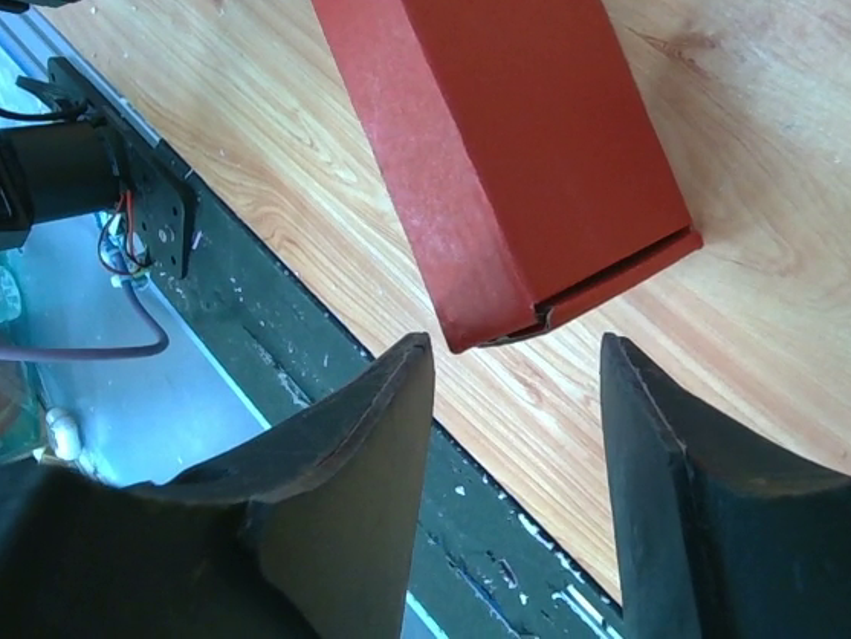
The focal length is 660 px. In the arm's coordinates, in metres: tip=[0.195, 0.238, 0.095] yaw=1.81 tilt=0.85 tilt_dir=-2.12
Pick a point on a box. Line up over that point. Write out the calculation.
Box: at (488, 104)
Spot straight below the gripper: (507, 338)
Error right in the picture ≈ -0.016 m
Error up in the picture ≈ 0.051 m
Picture right, in the arm's axes = (cos(yaw), sin(yaw)) = (cos(1.81), sin(1.81)) = (-0.237, 0.972)
Picture up, in the arm's axes = (-sin(yaw), cos(yaw)) = (-0.972, -0.237)
Move = error right × picture right + error up × picture up = -0.016 × (-0.237, 0.972) + 0.051 × (-0.972, -0.237) = (-0.046, -0.028) m
New position = tip + move = (0.195, 0.238) + (-0.046, -0.028) = (0.149, 0.210) m
Length of the move = √((-0.046)² + (-0.028)²) = 0.054 m
Lined up already (within 0.02 m)? 0.054 ≥ 0.02, so no
